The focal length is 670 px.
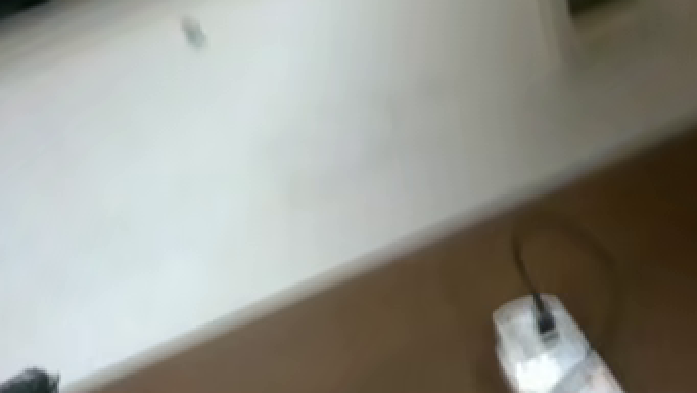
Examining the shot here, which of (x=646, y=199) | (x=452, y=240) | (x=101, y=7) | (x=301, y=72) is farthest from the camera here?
(x=452, y=240)

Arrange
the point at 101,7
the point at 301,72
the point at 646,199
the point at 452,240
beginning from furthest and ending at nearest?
1. the point at 452,240
2. the point at 646,199
3. the point at 301,72
4. the point at 101,7

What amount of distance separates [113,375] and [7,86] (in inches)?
14.28

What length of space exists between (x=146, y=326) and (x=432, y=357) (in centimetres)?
33.9

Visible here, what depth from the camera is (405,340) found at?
27.13 inches

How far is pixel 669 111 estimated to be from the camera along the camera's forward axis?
791mm

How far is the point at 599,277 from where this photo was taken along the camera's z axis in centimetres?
66.0

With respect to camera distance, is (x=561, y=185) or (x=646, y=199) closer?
(x=646, y=199)

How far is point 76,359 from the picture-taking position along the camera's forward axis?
785mm

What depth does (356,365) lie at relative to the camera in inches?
26.94

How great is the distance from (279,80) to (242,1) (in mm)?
87

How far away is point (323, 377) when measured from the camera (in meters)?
0.688

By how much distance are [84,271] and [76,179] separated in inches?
4.37

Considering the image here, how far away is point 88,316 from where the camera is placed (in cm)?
76.2

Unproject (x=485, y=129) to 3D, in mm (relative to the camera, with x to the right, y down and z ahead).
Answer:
(158, -76, 750)

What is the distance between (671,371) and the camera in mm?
550

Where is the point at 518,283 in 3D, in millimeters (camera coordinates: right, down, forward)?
(180, 91, 695)

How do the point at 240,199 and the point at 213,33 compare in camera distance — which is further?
the point at 240,199

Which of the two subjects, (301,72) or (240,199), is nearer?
(301,72)

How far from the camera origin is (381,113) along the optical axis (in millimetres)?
714

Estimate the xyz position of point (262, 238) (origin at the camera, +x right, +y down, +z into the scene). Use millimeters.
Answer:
(-95, 46, 759)

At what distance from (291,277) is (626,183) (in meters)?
0.409

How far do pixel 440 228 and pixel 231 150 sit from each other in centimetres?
26.9
